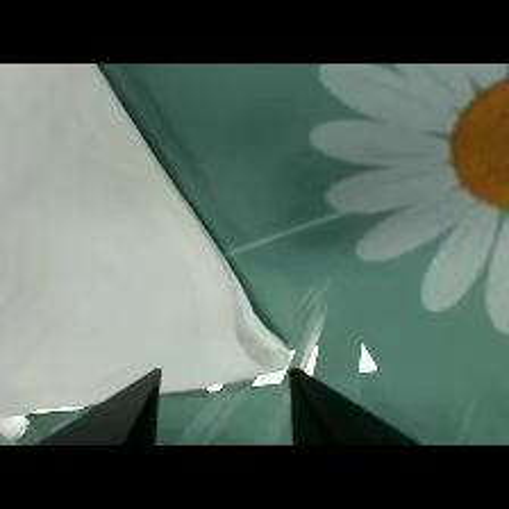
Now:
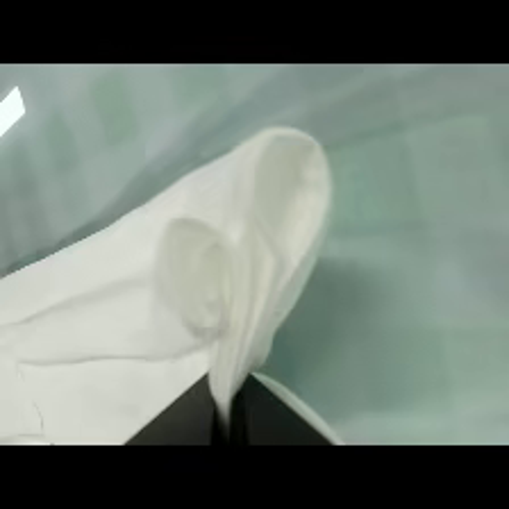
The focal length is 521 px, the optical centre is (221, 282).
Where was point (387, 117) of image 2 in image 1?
out of view
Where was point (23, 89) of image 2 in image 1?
out of view
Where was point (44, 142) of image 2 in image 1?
out of view
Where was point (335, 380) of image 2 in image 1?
out of view
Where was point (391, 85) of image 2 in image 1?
out of view
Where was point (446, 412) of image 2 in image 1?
out of view
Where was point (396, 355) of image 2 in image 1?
out of view
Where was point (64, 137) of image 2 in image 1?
out of view
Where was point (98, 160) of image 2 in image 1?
out of view
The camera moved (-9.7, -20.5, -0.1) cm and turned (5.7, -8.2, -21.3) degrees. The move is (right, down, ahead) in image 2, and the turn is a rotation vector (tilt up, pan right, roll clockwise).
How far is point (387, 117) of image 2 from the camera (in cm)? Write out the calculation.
Same point in image 1: out of view, so can't triangulate
Estimated depth ≈ 18.9 cm
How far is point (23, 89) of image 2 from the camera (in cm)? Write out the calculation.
Same point in image 1: out of view, so can't triangulate
Estimated depth ≈ 39.0 cm
